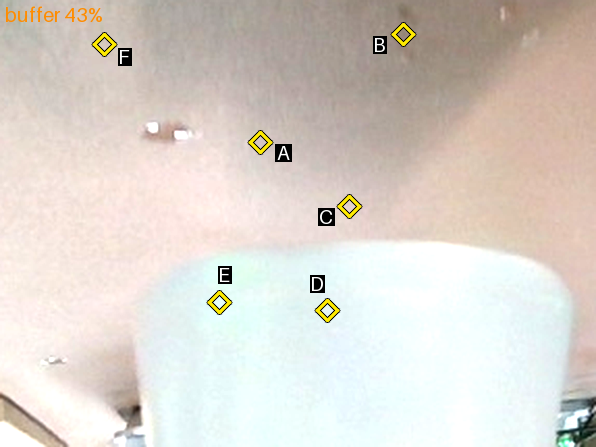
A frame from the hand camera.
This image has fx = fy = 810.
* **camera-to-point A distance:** 21.7 centimetres
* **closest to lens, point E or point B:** point E
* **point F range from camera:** 16.9 centimetres
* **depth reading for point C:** 26.9 centimetres
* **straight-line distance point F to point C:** 11.7 centimetres
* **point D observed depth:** 10.2 centimetres
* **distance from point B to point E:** 8.7 centimetres
